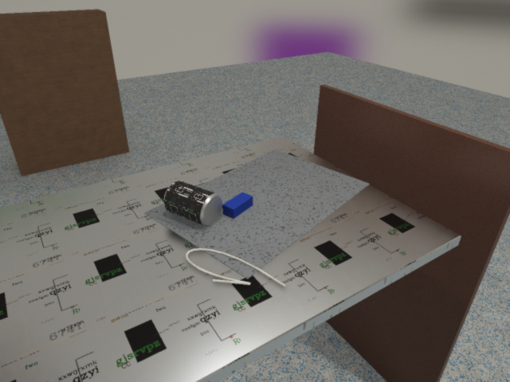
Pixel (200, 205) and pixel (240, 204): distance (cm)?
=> 10.5
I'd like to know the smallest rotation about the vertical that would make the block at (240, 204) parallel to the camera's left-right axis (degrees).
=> 53
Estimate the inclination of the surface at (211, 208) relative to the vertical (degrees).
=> 0
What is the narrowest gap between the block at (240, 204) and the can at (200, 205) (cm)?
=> 0.7
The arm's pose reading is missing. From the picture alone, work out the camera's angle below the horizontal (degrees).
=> 31
